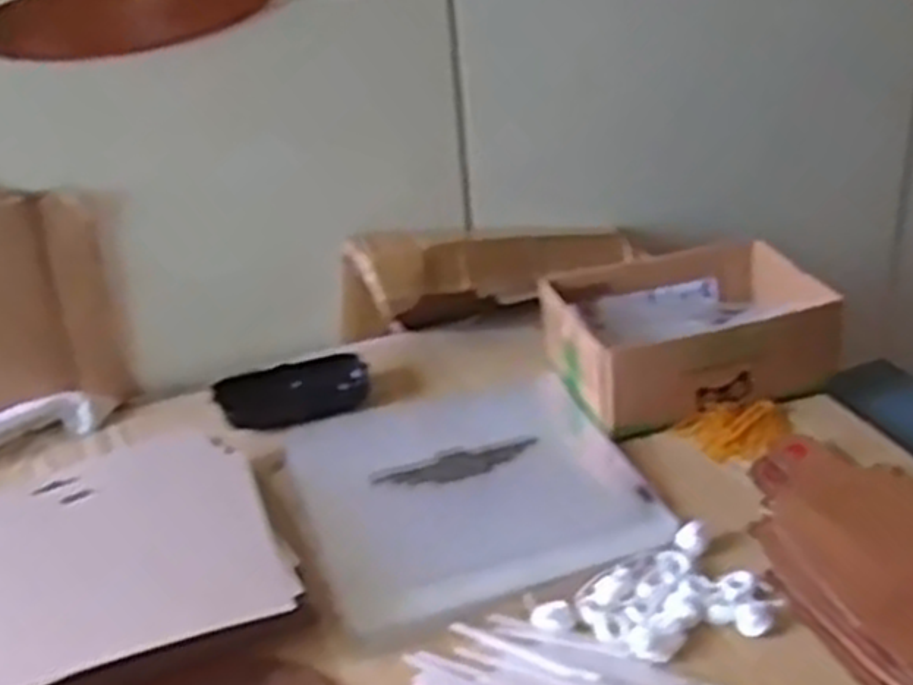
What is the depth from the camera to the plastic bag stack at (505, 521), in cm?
73.5
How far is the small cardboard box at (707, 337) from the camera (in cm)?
82.8
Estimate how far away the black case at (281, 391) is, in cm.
84.0
